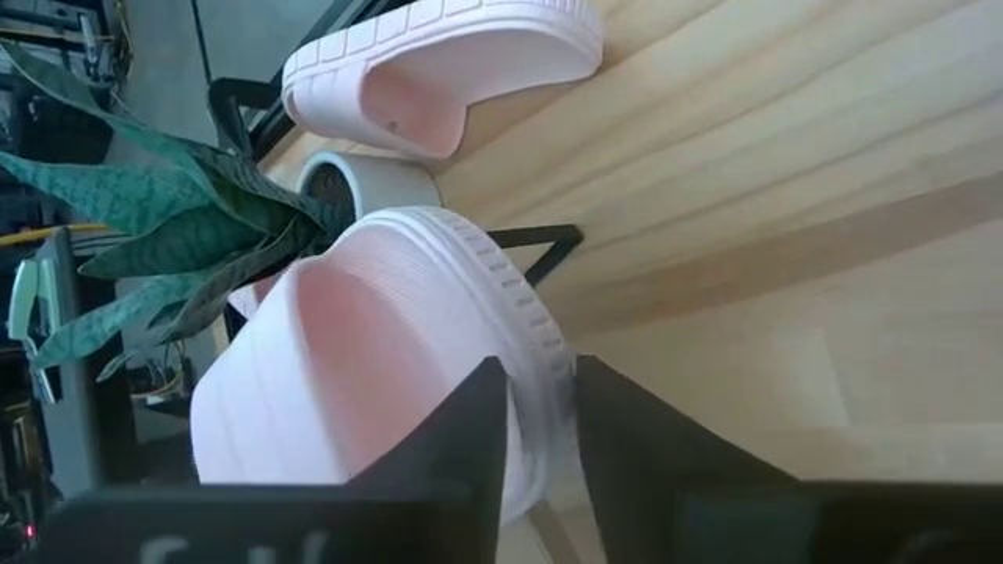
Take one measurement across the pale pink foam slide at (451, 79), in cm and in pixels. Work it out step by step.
True size ~ 19.3 cm
Edges: (284, 79), (579, 79)
Size in pixels = 579 - 284 = 295 px
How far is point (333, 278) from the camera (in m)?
0.131
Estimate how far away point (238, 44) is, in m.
2.548
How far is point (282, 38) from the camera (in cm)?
224.1
